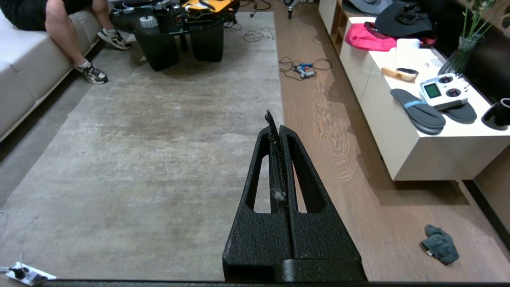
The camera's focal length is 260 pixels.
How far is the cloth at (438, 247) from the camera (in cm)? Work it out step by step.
Physical span ≈ 11.7 cm
Opposite edges: (432, 256), (448, 233)
Span in pixels = √((448 − 432)² + (256 − 233)²) = 28 px
Depth = focal length × physical span / span in pixels = 260 × 11.7 / 28 = 108.6 cm
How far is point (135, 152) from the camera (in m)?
1.499
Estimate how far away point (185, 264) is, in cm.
107.8
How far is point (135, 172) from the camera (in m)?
1.401
